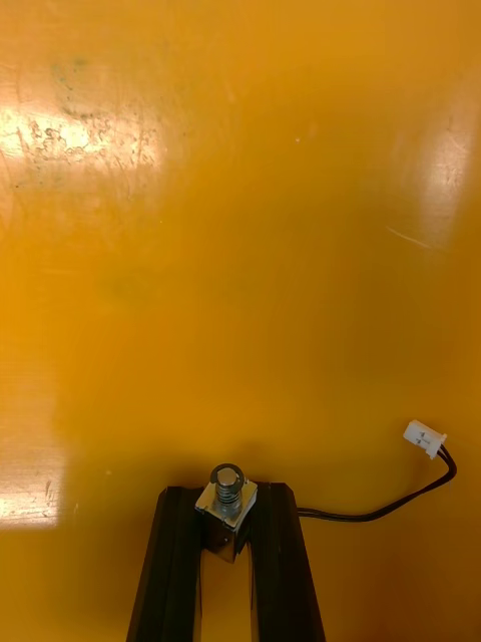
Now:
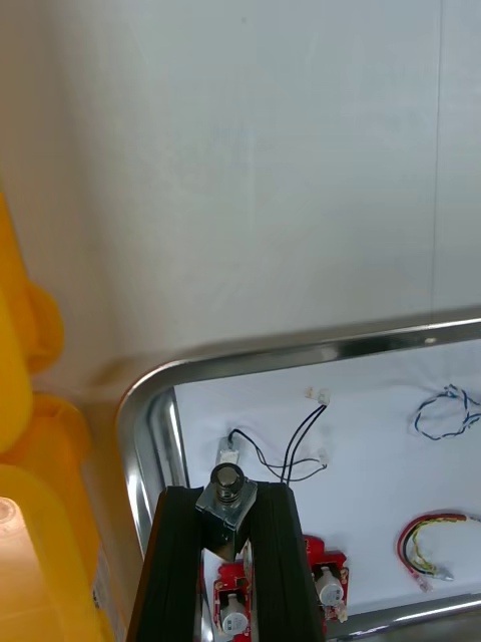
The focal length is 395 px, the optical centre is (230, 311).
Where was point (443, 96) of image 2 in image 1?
out of view
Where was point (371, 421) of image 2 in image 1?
out of view
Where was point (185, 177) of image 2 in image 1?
out of view
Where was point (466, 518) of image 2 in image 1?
out of view
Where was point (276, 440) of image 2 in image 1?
out of view
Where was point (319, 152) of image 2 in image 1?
out of view
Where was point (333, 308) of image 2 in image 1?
out of view
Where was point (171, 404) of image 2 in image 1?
out of view
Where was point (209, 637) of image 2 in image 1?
out of view
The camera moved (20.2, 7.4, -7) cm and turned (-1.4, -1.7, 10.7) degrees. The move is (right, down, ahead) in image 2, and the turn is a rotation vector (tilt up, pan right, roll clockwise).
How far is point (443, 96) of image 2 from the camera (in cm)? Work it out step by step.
In image 1: out of view, so can't triangulate
Depth by eye ≈ 18.9 cm
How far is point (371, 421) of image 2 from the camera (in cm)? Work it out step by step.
In image 1: out of view, so can't triangulate
Depth by eye ≈ 23.5 cm
